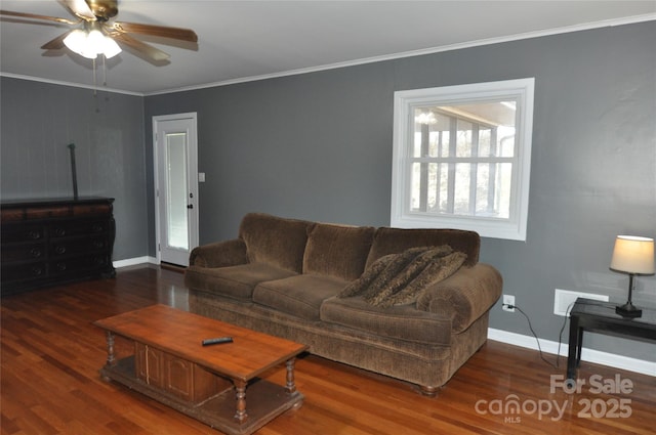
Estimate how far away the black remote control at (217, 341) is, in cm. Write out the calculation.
Opposite edges: (201, 343), (233, 339)
Physical span parallel to the image plane ≈ 17.4 cm
Apparent span = √((233 − 201)² + (343 − 339)²) = 32 px
Focal length ≈ 450 px
Depth = focal length × physical span / apparent span = 450 × 17.4 / 32 = 244.7 cm
